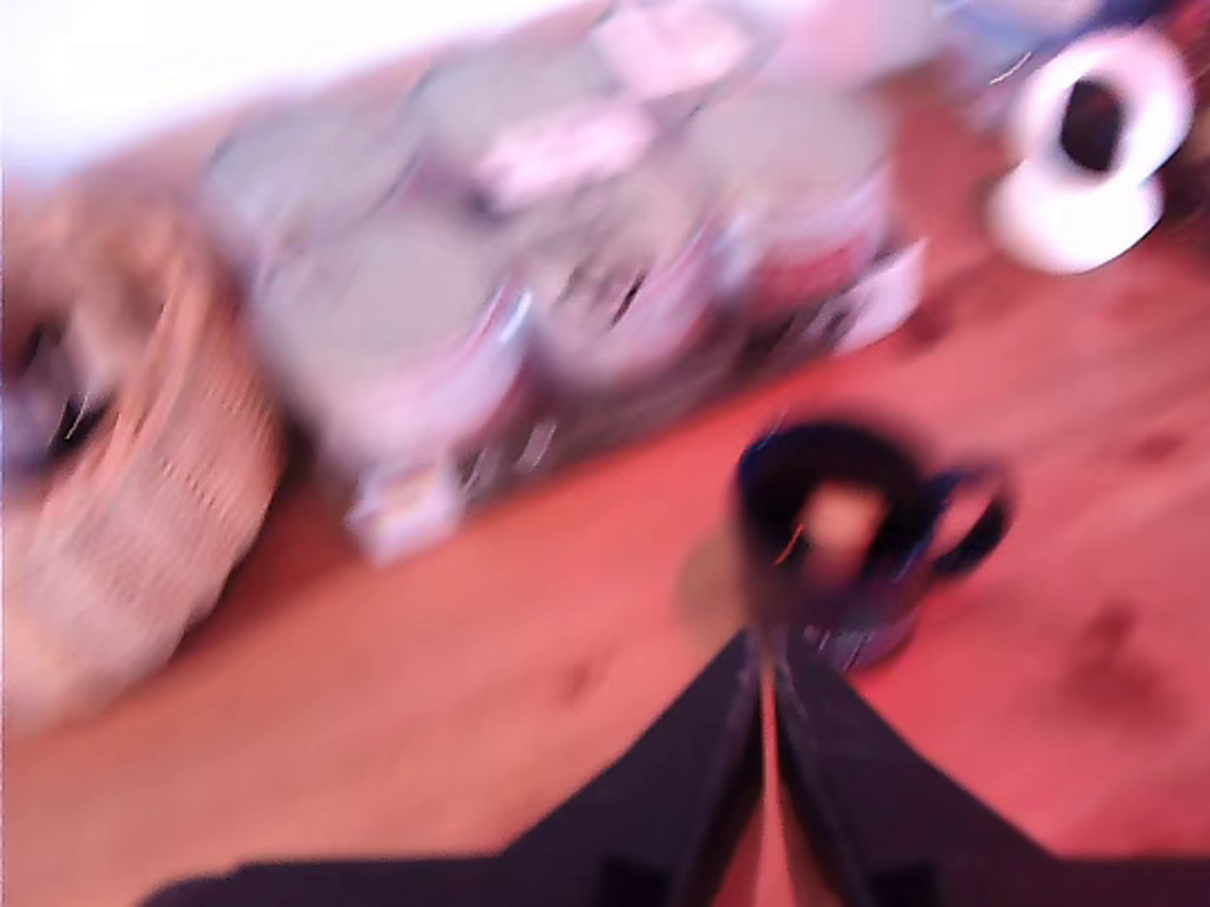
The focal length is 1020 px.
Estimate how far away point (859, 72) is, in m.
0.71
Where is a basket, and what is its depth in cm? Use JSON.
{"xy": [126, 540], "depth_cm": 39.6}
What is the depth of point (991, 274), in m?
0.59
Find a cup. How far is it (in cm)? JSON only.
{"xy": [859, 616], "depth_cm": 38.4}
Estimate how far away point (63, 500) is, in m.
0.37
